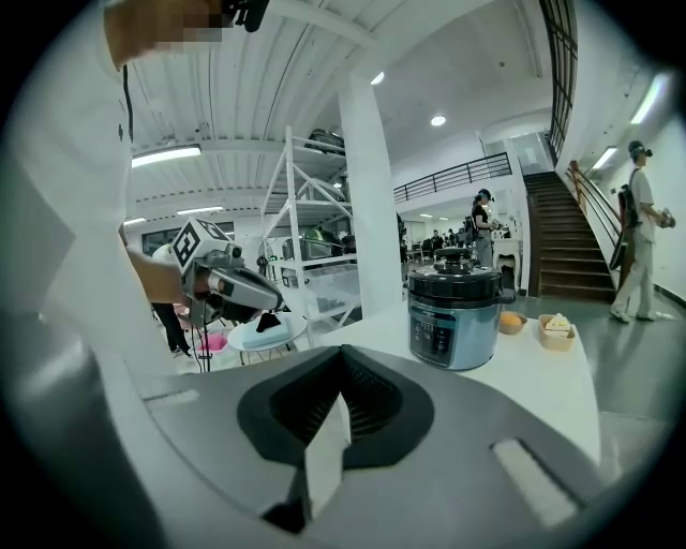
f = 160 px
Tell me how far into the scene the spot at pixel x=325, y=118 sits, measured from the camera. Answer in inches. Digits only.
58.2
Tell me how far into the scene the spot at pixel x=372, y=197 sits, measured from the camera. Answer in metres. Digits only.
1.077
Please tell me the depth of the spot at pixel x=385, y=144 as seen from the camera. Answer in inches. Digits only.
42.9
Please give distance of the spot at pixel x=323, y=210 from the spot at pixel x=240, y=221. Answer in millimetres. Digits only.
4651
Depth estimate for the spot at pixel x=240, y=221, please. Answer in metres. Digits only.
4.614
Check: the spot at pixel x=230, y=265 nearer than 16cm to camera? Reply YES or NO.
NO
